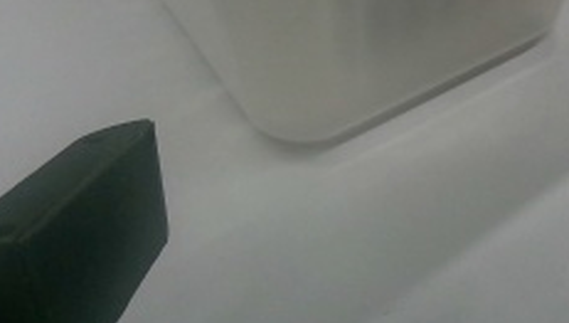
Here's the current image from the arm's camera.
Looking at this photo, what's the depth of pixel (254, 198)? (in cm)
17.4 cm
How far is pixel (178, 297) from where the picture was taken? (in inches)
6.0 in
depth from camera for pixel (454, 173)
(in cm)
16.8 cm
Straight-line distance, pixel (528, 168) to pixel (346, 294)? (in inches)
2.9 in
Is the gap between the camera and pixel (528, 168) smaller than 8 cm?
Nope
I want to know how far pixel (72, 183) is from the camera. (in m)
0.080 m
